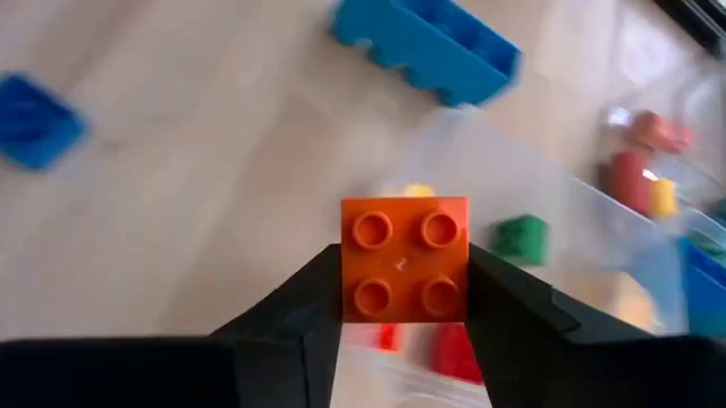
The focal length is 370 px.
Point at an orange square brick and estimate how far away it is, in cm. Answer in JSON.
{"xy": [404, 234], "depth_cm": 9.2}
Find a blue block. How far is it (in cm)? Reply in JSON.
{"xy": [457, 58], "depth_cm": 24.6}
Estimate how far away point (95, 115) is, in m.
0.194
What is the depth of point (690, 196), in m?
0.420
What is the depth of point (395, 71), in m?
0.284
